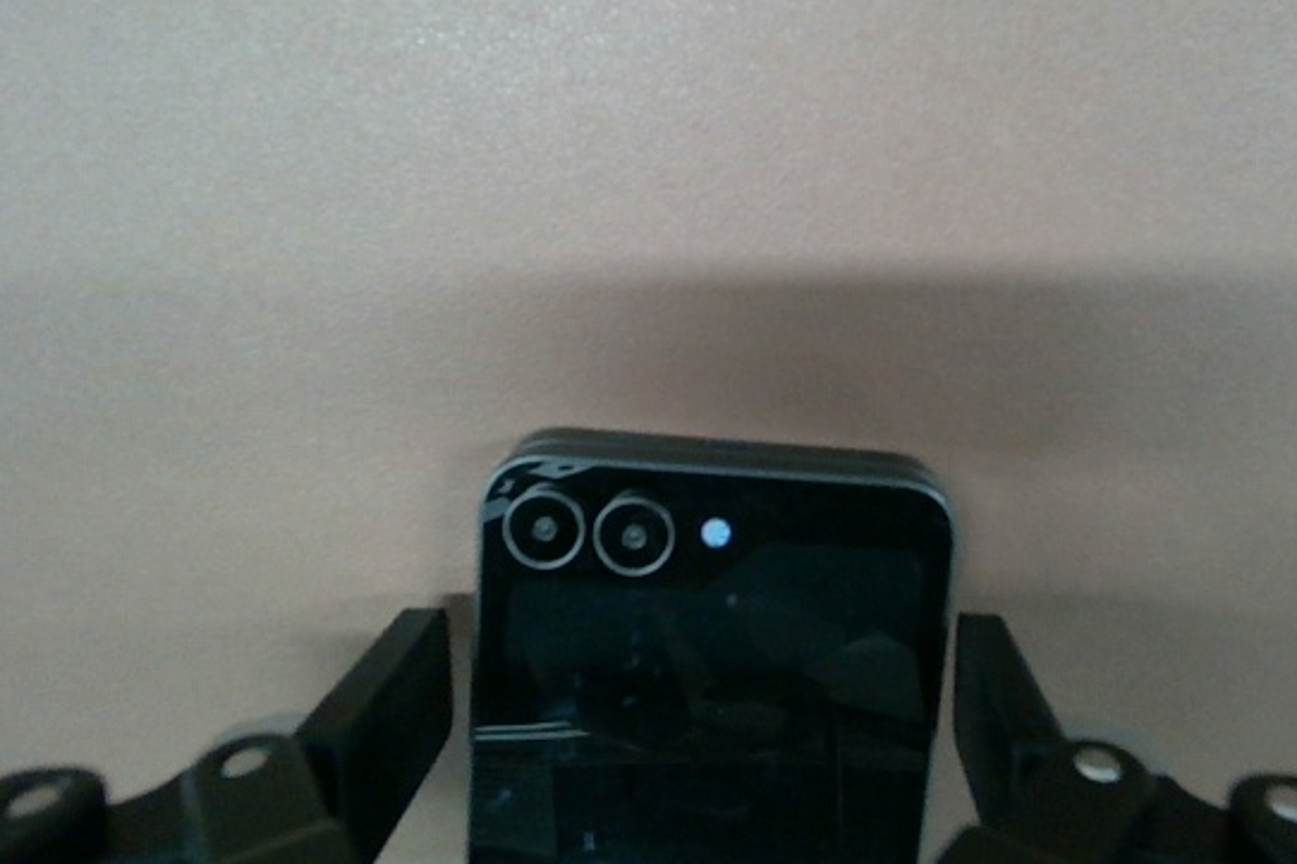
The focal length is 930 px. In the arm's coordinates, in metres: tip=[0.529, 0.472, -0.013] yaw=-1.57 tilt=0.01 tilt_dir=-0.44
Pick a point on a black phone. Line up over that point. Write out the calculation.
Black phone: pixel (709, 642)
Spot straight below the gripper: (710, 642)
Offset right in the image ≈ 0.001 m
Offset up in the image ≈ 0.011 m
Image right, in the arm's axes = (cos(yaw), sin(yaw)) = (cos(-1.57), sin(-1.57)) = (0.001, -1.000)
Image up, in the arm's axes = (-sin(yaw), cos(yaw)) = (1.000, 0.001)
Move = offset right × image right + offset up × image up = 0.001 × (0.001, -1.000) + 0.011 × (1.000, 0.001) = (0.011, -0.001) m
New position = tip + move = (0.529, 0.472) + (0.011, -0.001) = (0.540, 0.471) m
Length of the move = √(0.011² + (-0.001)²) = 0.011 m
Lined up to begin with (within 0.02 m)? 0.011 < 0.02, so yes
